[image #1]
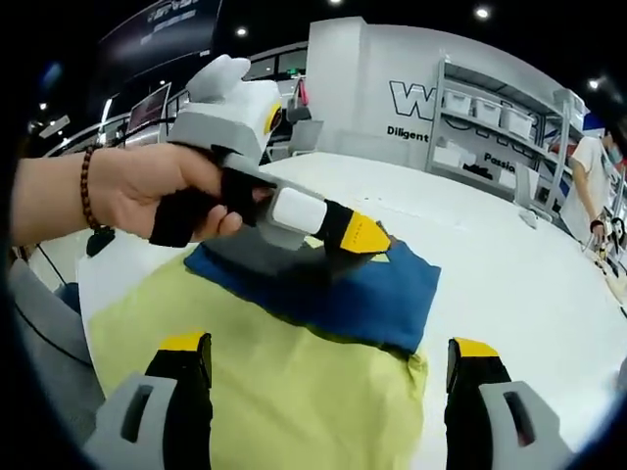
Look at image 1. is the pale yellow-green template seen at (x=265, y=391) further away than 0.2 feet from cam yes
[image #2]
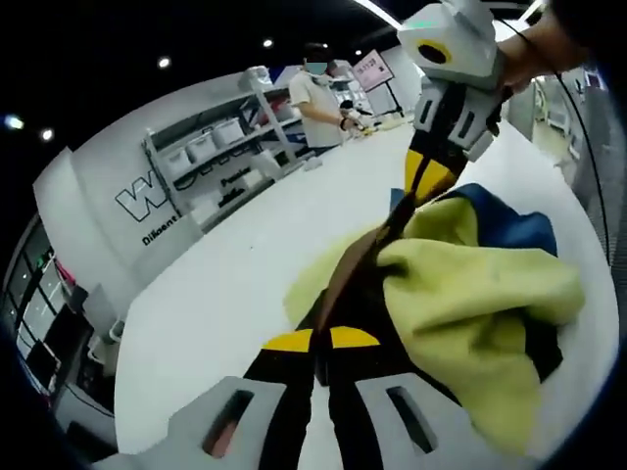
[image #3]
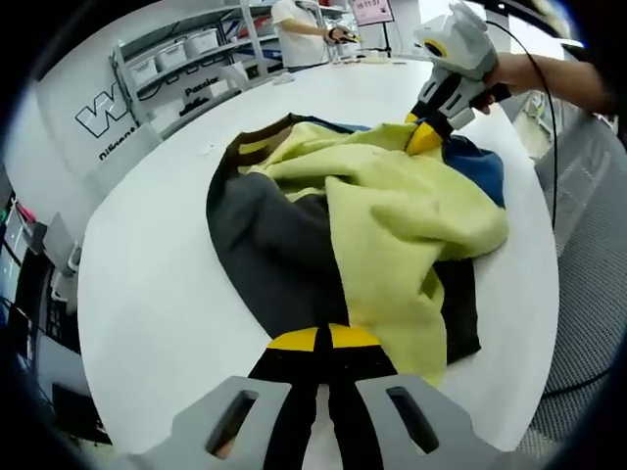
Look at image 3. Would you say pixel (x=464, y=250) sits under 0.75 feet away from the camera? yes
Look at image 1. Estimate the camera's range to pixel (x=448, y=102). Its depth is about 4.5 feet.
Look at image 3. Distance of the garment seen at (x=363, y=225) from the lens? I'd say 0.4 feet.
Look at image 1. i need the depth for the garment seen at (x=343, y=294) It's about 0.7 feet away.
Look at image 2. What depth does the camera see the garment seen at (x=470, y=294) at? Its depth is about 0.2 feet.
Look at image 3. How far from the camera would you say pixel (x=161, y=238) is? Somewhere near 0.7 feet.
